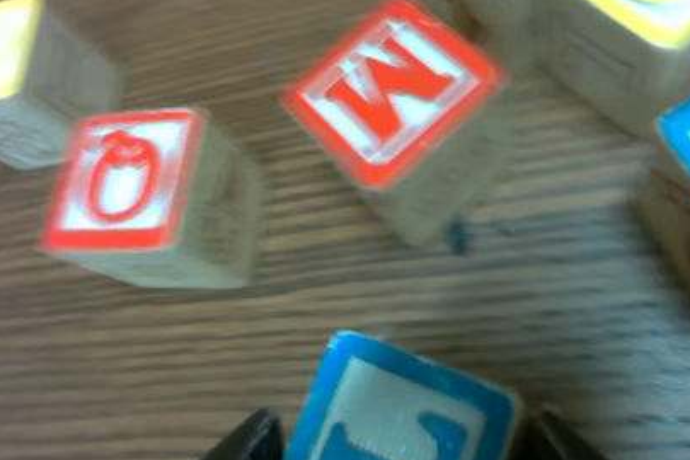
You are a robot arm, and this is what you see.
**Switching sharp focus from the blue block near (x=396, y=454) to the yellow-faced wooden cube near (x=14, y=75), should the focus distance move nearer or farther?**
farther

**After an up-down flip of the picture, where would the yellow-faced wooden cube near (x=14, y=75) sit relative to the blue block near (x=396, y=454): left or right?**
left

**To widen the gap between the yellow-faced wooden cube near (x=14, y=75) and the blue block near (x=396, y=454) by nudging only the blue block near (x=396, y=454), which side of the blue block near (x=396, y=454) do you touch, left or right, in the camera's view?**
left

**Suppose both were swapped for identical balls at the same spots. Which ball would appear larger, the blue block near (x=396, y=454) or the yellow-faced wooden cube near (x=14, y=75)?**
the blue block

